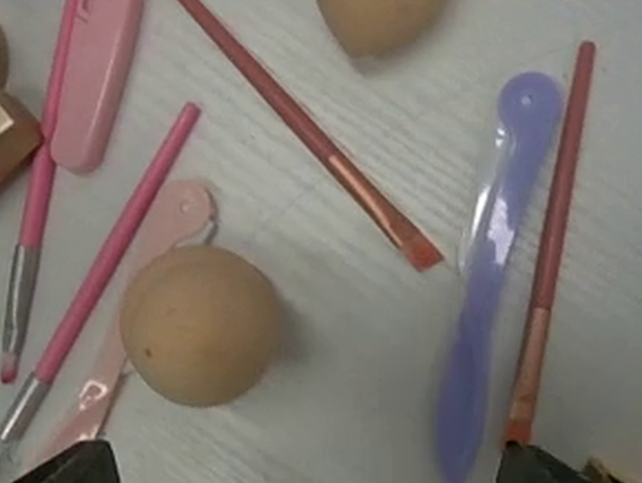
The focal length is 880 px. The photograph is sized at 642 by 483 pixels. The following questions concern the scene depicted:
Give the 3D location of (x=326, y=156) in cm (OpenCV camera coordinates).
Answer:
(0.1, -2.1, 22.8)

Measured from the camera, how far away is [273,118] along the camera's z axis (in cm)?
23.3

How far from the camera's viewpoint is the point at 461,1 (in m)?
0.229

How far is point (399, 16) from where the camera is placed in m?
0.208

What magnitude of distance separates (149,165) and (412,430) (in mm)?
99

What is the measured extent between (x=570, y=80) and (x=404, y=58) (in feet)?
0.137

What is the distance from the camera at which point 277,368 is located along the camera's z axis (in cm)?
22.8

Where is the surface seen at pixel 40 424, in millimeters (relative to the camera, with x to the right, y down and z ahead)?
(-78, 50, 236)

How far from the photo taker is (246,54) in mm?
233

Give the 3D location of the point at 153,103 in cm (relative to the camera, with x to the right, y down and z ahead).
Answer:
(-4.5, -3.6, 23.7)

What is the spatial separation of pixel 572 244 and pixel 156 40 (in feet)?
0.397

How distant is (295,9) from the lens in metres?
0.234

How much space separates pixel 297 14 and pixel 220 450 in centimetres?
11.6

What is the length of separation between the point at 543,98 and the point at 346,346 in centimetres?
7.9

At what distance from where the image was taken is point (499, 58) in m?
0.227

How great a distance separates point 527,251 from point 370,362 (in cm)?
4.9

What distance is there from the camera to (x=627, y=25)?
0.733 ft

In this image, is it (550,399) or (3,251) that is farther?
(3,251)

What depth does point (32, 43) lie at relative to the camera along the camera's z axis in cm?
24.3
